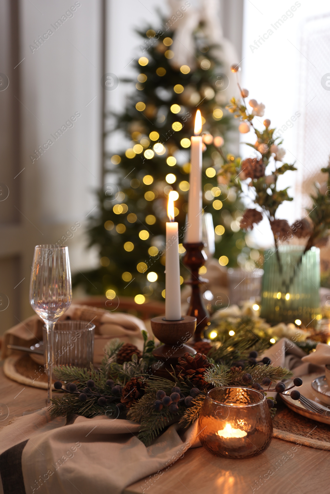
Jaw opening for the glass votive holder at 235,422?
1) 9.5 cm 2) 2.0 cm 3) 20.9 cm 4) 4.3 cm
1) 9.5 cm
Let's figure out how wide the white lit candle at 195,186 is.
2.0 cm
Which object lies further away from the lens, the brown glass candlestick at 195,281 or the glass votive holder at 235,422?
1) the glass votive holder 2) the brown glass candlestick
2) the brown glass candlestick
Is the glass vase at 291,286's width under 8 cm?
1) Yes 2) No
2) No
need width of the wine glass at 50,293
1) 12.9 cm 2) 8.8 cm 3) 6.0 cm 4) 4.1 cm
3) 6.0 cm
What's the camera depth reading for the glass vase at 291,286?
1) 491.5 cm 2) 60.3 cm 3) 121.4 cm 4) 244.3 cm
3) 121.4 cm
